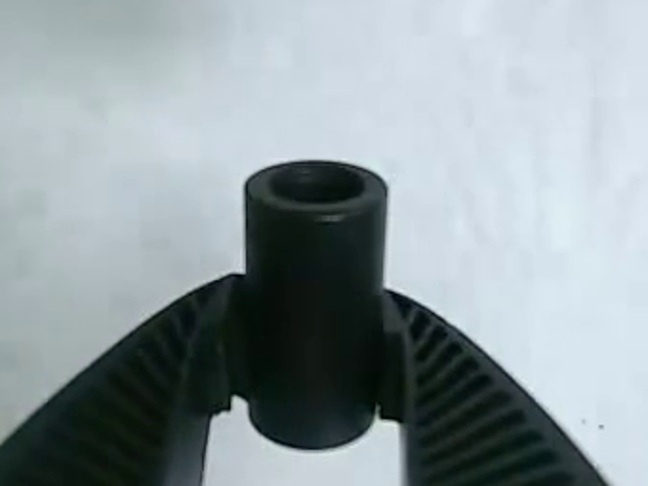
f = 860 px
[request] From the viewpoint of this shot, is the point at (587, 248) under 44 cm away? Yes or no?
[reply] Yes.
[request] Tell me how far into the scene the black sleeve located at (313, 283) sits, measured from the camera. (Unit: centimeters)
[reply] 11.7 cm.
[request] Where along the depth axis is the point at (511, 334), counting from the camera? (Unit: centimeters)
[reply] 20.0 cm.
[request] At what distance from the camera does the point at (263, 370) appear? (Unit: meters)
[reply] 0.126 m.
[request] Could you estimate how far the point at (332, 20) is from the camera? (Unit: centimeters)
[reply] 16.7 cm.
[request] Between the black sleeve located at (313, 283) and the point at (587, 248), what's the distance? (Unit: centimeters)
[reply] 9.3 cm.
